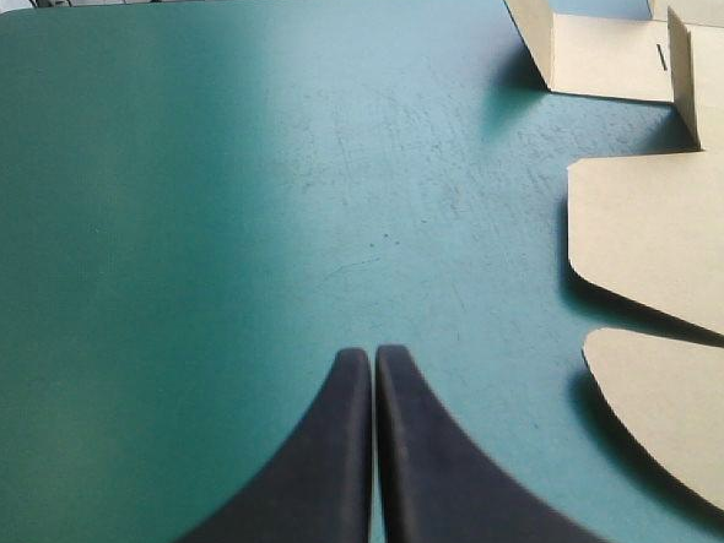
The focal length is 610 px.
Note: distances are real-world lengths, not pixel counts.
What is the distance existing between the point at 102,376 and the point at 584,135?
15.67 inches

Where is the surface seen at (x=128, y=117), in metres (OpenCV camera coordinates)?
(-0.201, -0.133, 0.519)

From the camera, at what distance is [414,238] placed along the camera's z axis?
0.407 metres

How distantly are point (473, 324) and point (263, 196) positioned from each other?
18.3cm

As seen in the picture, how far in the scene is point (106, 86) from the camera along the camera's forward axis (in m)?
0.558

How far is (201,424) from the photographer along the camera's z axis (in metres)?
0.311

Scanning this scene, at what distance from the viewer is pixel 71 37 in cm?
63.2

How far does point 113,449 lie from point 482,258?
23.8 cm

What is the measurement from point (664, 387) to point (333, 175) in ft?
0.859

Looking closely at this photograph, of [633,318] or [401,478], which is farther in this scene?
[633,318]

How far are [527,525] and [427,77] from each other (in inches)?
21.60

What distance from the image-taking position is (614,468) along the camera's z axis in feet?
0.962

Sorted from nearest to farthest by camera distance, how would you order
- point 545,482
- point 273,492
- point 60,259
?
point 273,492 → point 545,482 → point 60,259

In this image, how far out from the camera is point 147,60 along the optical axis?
59.4 centimetres

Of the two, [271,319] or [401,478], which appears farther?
[271,319]

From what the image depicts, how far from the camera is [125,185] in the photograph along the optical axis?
0.450 meters

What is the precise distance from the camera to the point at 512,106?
1.735 ft

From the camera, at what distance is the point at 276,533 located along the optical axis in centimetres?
6.4

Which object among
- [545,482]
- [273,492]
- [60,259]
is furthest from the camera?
[60,259]

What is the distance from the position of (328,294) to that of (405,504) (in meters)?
0.303

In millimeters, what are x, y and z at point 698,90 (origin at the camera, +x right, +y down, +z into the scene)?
(305, -165, 543)

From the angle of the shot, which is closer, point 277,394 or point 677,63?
point 277,394

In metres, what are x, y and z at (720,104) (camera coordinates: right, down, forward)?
(0.314, -0.147, 0.526)
